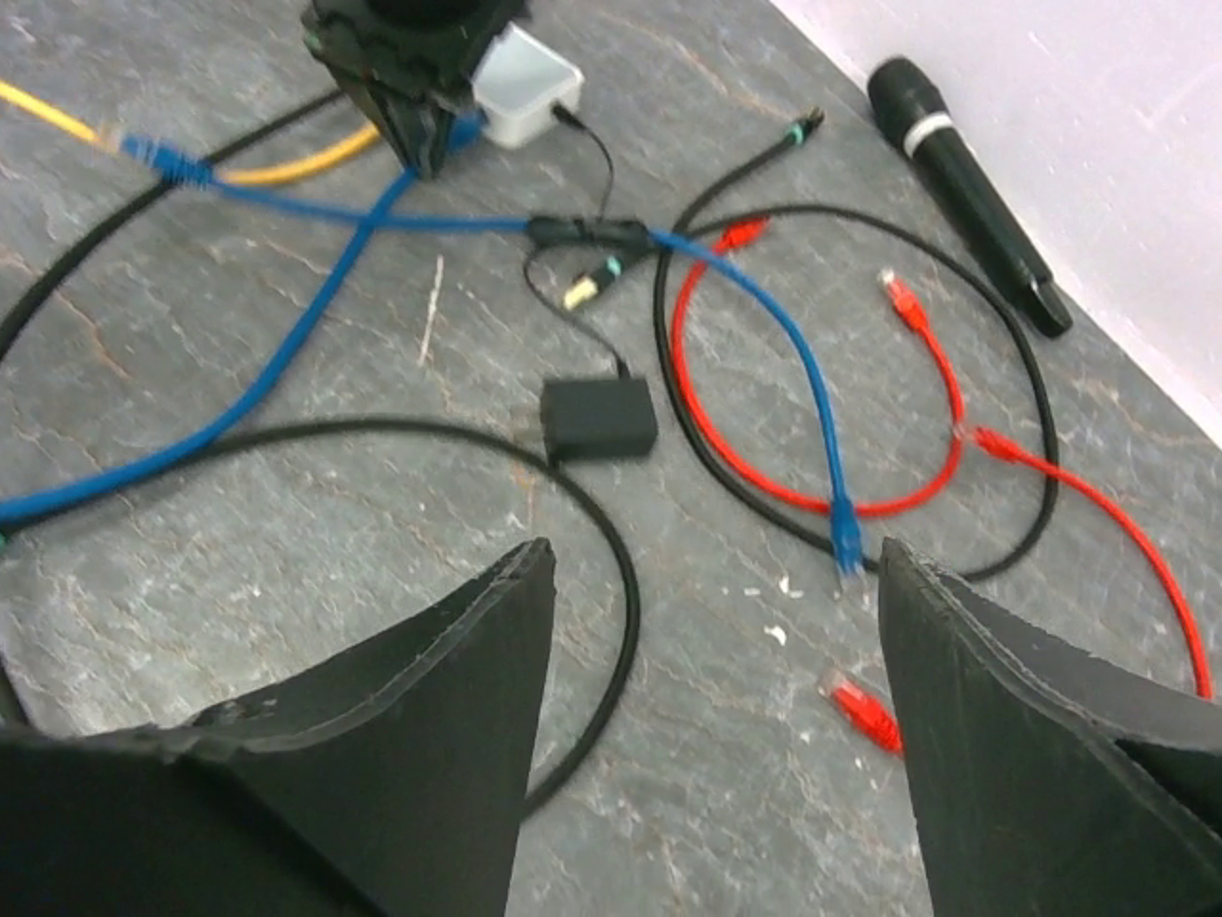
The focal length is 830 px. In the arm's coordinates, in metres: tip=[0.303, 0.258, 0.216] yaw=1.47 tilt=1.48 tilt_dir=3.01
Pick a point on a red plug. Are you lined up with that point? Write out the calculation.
Red plug: at (860, 705)
Where the gripper would land if it went straight down: (550, 791)
Gap right in the picture ≈ 0.129 m
Gap up in the picture ≈ 0.042 m
Picture right, in the arm's axes = (cos(yaw), sin(yaw)) = (cos(1.47), sin(1.47)) = (0.101, 0.995)
Picture up, in the arm's axes = (-sin(yaw), cos(yaw)) = (-0.995, 0.101)
Move = gap right · picture right + gap up · picture up = 0.129 · (0.101, 0.995) + 0.042 · (-0.995, 0.101) = (-0.029, 0.133) m
New position = tip + move = (0.303, 0.258) + (-0.029, 0.133) = (0.274, 0.391) m
Distance to move = √((-0.029)² + 0.133²) = 0.136 m
Lined up (within 0.02 m)? 0.136 ≥ 0.02, so no
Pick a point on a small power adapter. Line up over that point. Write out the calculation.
Small power adapter: at (600, 428)
Where the gripper would land if it went straight down: (550, 791)
Gap right in the picture ≈ 0.001 m
Gap up in the picture ≈ 0.155 m
Picture right, in the arm's axes = (cos(yaw), sin(yaw)) = (cos(1.47), sin(1.47)) = (0.101, 0.995)
Picture up, in the arm's axes = (-sin(yaw), cos(yaw)) = (-0.995, 0.101)
Move = gap right · picture right + gap up · picture up = 0.001 · (0.101, 0.995) + 0.155 · (-0.995, 0.101) = (-0.154, 0.017) m
New position = tip + move = (0.303, 0.258) + (-0.154, 0.017) = (0.149, 0.275) m
Distance to move = √((-0.154)² + 0.017²) = 0.155 m
Lined up before moving (within 0.02 m)? 0.155 ≥ 0.02, so no
